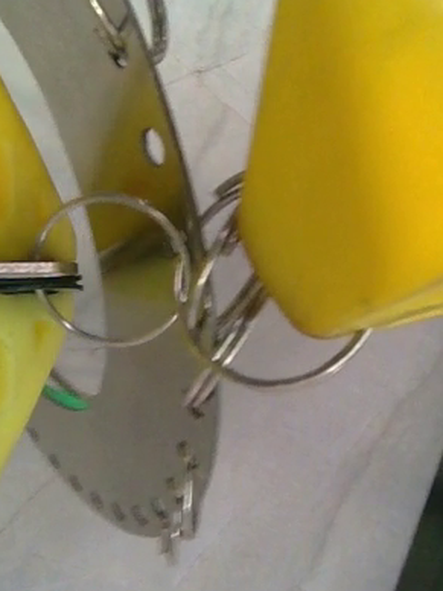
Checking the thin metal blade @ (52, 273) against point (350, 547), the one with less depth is the thin metal blade @ (52, 273).
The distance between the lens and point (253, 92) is twenty-four centimetres.
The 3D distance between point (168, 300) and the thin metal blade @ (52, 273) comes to two centimetres.
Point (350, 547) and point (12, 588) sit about eighteen centimetres from each other.
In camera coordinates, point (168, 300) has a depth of nine centimetres.
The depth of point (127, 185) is nine centimetres.
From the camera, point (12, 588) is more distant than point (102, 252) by twelve centimetres.
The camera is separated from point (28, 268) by seven centimetres.
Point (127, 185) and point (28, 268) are two centimetres apart.
